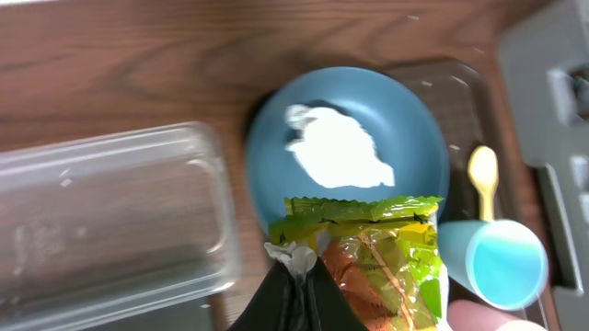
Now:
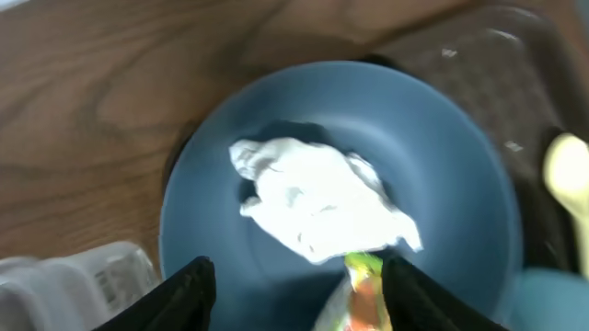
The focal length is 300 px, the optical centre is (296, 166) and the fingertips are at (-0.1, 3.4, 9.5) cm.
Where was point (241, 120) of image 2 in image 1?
[300, 94]
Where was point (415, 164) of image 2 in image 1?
[397, 139]
